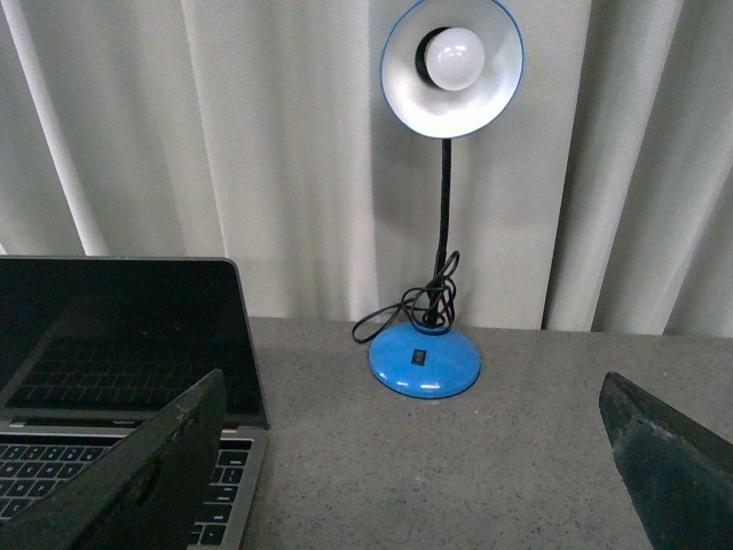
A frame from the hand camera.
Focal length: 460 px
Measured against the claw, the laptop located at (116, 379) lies left.
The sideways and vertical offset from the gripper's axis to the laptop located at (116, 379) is 24cm left and 22cm down.
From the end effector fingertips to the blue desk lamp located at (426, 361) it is 44cm.
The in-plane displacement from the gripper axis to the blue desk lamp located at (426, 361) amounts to 6cm right and 28cm down.
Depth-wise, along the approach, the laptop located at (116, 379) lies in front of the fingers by 24cm.
